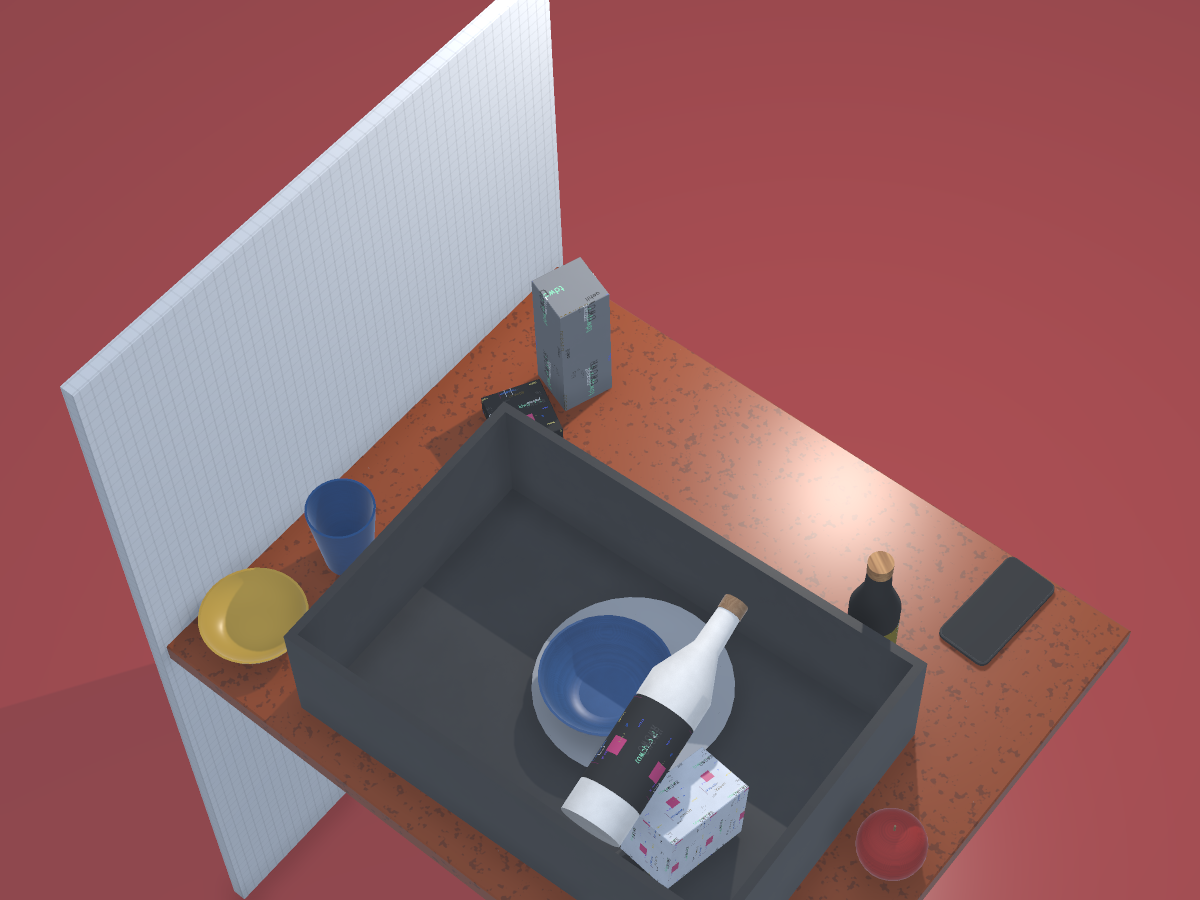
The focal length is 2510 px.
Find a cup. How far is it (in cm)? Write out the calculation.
Location: (341, 521)
Edges: (327, 481), (360, 553)
Apparent size = sqrt((360 - 327)^2 + (553 - 481)^2) = 79 px
Physical size: about 9.8 cm
Distance from the camera = focal length * physical size / apparent size = 2510 * 9.8 / 79 = 311.4 cm
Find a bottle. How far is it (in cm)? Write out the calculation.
Location: (651, 732)
Edges: (587, 831), (738, 599)
Apparent size = sqrt((738 - 587)^2 + (831 - 599)^2) = 277 px
Physical size: about 30.8 cm
Distance from the camera = focal length * physical size / apparent size = 2510 * 30.8 / 277 = 279.1 cm
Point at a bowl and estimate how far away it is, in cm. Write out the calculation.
Location: (597, 670)
Edges: (557, 716), (632, 619)
Apparent size = sqrt((632 - 557)^2 + (716 - 619)^2) = 123 px
Physical size: about 14.7 cm
Distance from the camera = focal length * physical size / apparent size = 2510 * 14.7 / 123 = 300.0 cm
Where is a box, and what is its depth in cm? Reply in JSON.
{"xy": [687, 818], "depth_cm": 275.5}
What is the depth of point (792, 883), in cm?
278.8
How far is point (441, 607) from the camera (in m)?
3.031
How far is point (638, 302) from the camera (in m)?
4.196
